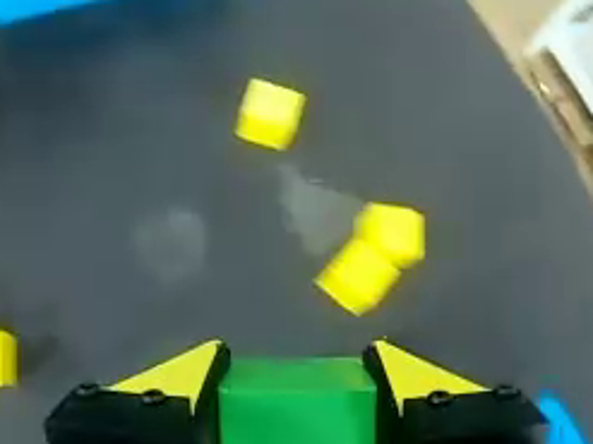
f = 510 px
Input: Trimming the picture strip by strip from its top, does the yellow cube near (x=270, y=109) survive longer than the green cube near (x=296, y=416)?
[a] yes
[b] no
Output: b
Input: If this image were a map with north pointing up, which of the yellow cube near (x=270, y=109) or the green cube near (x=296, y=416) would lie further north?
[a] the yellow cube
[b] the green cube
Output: a
